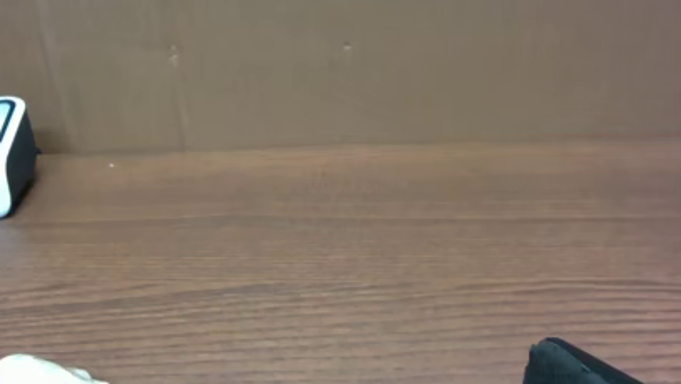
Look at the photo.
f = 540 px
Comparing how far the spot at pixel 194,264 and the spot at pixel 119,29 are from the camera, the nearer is the spot at pixel 194,264.
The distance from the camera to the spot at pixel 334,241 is 17.9 inches.
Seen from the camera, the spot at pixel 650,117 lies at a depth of 24.8 inches.
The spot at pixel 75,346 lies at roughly 13.6 inches from the camera.
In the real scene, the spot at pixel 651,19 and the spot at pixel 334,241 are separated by 15.9 inches, point to point.
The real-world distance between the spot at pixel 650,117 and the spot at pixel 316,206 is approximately 15.3 inches.
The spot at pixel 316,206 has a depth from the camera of 19.9 inches.
